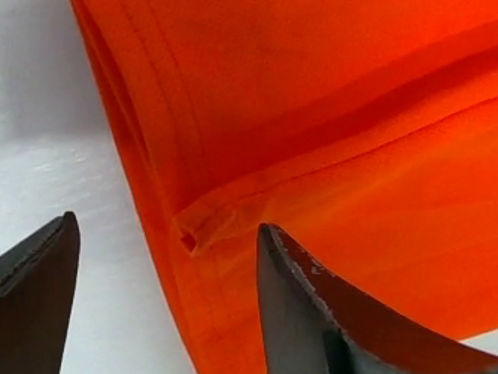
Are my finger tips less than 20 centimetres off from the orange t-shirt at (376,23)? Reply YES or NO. YES
